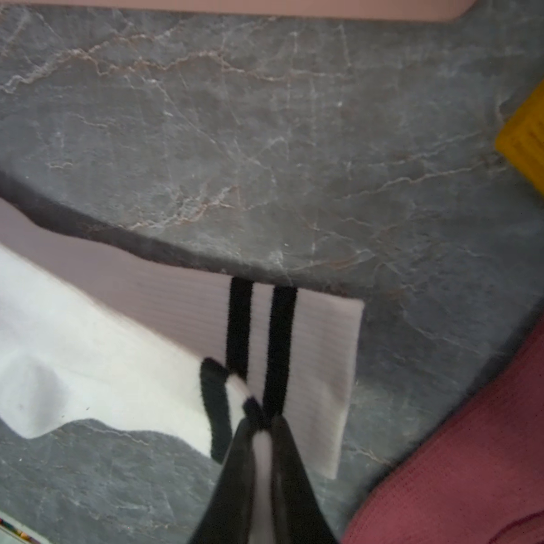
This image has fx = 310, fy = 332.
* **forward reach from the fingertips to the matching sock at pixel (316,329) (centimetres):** 4
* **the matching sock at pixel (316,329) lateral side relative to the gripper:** right
